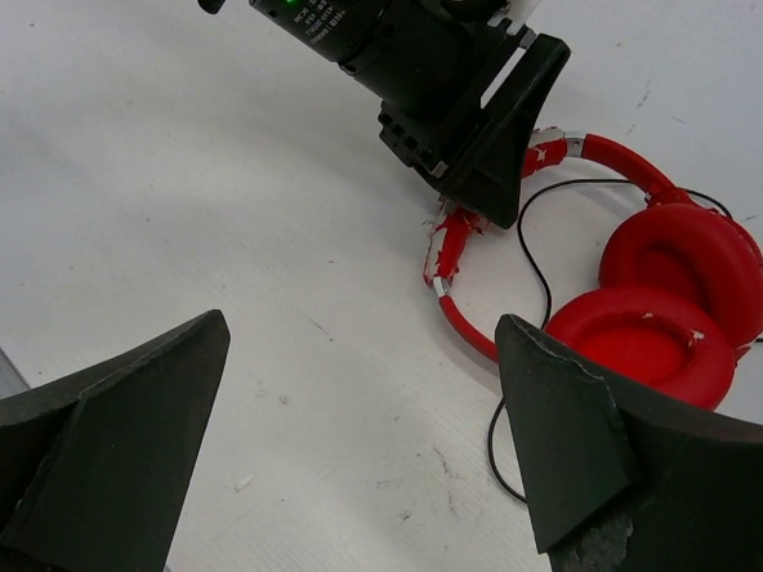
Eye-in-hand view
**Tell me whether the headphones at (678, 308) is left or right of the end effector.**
right

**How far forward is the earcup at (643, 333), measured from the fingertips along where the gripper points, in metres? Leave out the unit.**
0.059

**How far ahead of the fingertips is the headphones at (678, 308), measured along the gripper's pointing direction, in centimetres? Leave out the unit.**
6.6

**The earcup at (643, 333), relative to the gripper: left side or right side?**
right

